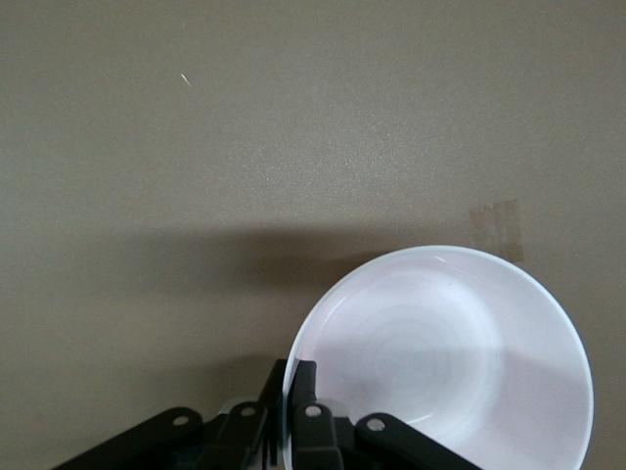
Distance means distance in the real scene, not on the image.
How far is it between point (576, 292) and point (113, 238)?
22.0cm

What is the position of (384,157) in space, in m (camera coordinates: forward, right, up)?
(0.174, 0.032, 0.038)

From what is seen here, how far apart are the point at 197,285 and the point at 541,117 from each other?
0.583ft

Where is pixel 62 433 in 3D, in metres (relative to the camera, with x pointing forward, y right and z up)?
(0.185, -0.125, -0.095)

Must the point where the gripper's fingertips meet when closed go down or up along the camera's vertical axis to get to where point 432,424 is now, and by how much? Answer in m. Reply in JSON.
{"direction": "down", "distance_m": 0.025}

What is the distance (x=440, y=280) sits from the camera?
0.173 meters

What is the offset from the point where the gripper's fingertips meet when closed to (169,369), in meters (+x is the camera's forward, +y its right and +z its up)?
(0.018, -0.060, -0.001)

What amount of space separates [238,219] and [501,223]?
0.123m

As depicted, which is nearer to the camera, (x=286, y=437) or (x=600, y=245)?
(x=286, y=437)

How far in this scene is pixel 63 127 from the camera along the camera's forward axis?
0.570 ft

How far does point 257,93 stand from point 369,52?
2.12 inches

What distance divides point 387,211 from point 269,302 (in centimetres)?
7.0

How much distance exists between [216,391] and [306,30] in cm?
17.4

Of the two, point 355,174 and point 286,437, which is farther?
point 355,174

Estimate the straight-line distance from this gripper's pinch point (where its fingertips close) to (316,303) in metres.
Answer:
0.037

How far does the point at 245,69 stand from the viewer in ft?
0.563

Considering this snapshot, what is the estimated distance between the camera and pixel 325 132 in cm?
17.4

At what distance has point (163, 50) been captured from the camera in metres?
0.171

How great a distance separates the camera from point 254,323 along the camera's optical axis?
0.591 feet

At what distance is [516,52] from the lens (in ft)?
0.560

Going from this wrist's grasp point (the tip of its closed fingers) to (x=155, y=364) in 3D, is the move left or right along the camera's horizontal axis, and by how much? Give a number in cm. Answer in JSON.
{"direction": "left", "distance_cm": 6.7}

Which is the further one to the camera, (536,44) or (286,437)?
(536,44)

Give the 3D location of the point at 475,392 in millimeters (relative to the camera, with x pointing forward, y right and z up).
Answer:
(176, 75, -71)

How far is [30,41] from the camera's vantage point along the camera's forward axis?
17.1 centimetres

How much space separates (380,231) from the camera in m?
0.177
